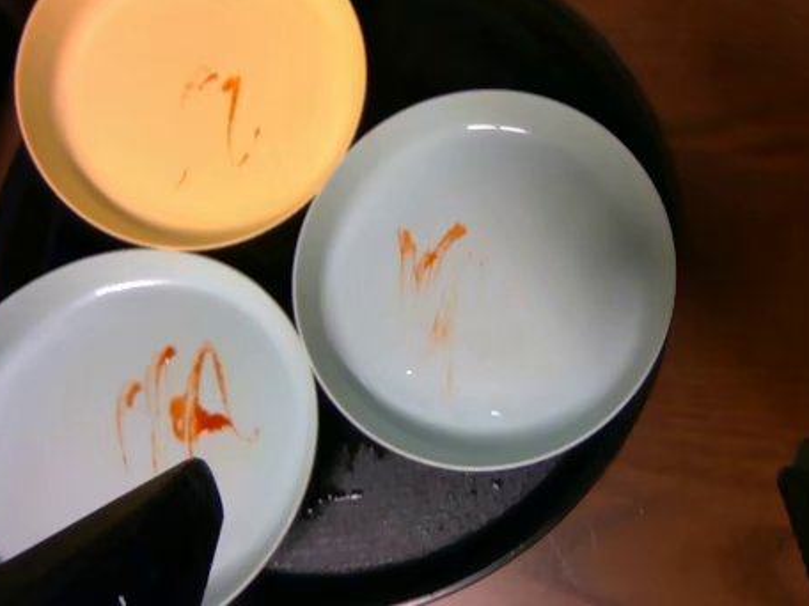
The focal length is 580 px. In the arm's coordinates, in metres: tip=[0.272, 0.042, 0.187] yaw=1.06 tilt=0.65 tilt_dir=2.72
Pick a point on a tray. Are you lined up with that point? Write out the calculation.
Tray: at (407, 528)
Where the gripper would land if it went straight down: (514, 440)
Error right in the picture ≈ -0.053 m
Error up in the picture ≈ -0.042 m
Picture right, in the arm's axes = (cos(yaw), sin(yaw)) = (cos(1.06), sin(1.06)) = (0.489, 0.872)
Picture up, in the arm's axes = (-sin(yaw), cos(yaw)) = (-0.872, 0.489)
Move = error right * picture right + error up * picture up = -0.053 * (0.489, 0.872) + (-0.042) * (-0.872, 0.489) = (0.011, -0.067) m
Target = tip + move = (0.272, 0.042) + (0.011, -0.067) = (0.283, -0.025) m
Length of the move = sqrt(0.011^2 + (-0.067)^2) = 0.068 m
Lined up (within 0.02 m)? 0.068 >= 0.02, so no
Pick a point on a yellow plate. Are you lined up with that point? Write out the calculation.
Yellow plate: at (190, 77)
Where the gripper would land if it went straight down: (514, 440)
Error right in the picture ≈ -0.178 m
Error up in the picture ≈ 0.193 m
Picture right, in the arm's axes = (cos(yaw), sin(yaw)) = (cos(1.06), sin(1.06)) = (0.489, 0.872)
Picture up, in the arm's axes = (-sin(yaw), cos(yaw)) = (-0.872, 0.489)
Move = error right * picture right + error up * picture up = -0.178 * (0.489, 0.872) + 0.193 * (-0.872, 0.489) = (-0.255, -0.061) m
Target = tip + move = (0.272, 0.042) + (-0.255, -0.061) = (0.017, -0.019) m
Length of the move = sqrt((-0.255)^2 + (-0.061)^2) = 0.262 m
Lined up (within 0.02 m)? 0.262 >= 0.02, so no
